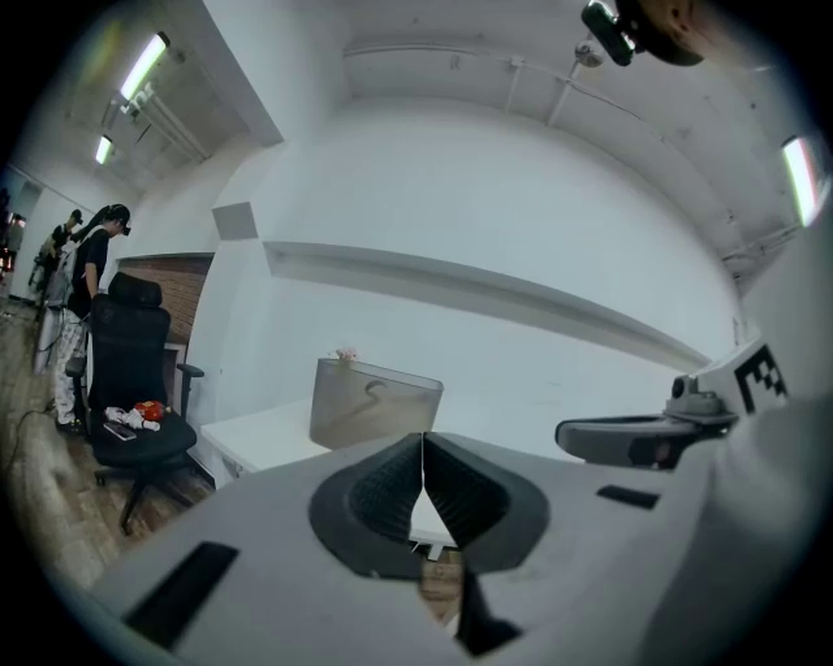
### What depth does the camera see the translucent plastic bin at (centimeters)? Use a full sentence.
From the viewpoint of this photo, the translucent plastic bin is 47.5 centimetres away.

